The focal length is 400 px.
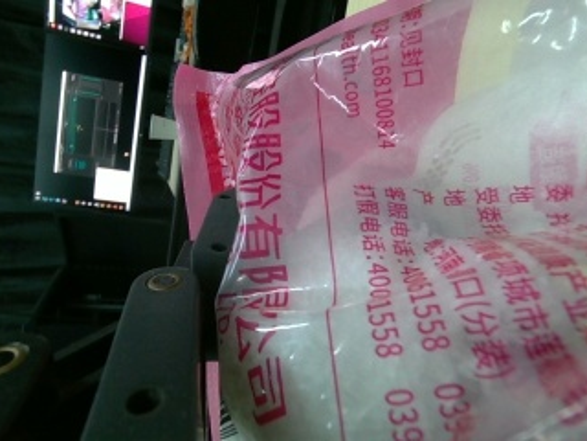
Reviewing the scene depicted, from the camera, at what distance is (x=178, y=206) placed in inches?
44.70

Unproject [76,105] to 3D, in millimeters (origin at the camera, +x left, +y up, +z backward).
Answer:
(764, 403, -1376)

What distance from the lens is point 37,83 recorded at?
5.125ft

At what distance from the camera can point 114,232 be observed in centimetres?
164.0

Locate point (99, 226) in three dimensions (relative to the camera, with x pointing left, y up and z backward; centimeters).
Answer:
(79.9, -2.7, -162.2)

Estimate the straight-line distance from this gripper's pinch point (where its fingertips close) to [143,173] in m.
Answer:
1.517

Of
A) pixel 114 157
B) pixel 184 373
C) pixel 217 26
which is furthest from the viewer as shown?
pixel 114 157

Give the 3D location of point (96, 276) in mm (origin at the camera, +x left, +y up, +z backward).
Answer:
(831, -236, -1655)

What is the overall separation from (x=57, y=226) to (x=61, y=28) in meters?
0.781

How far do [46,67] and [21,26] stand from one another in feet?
1.194

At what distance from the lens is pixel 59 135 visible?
4.529 ft

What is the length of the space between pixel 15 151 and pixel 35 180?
31.3 centimetres

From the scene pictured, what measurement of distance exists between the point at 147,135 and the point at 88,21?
418 mm

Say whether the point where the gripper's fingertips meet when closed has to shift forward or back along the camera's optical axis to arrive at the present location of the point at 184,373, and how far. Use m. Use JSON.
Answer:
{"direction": "back", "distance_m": 0.052}

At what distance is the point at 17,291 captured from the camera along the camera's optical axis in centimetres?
165.8

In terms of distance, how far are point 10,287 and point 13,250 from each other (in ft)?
0.526

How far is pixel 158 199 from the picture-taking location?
1560mm

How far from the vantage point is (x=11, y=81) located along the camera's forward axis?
1.542 metres

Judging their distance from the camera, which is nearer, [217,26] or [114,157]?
[217,26]

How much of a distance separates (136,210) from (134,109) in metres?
0.380

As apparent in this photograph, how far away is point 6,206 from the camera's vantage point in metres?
1.604

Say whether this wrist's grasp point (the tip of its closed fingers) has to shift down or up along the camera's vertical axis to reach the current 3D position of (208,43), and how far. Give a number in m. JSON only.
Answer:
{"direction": "up", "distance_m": 0.454}

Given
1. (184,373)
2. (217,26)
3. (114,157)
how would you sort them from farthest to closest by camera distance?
(114,157) → (217,26) → (184,373)

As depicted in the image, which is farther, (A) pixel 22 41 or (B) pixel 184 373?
(A) pixel 22 41

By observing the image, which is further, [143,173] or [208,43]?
[143,173]

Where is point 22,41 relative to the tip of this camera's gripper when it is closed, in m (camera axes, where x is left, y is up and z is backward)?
(1.066, 0.699, -1.422)

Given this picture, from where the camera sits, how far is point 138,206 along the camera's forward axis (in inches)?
60.35
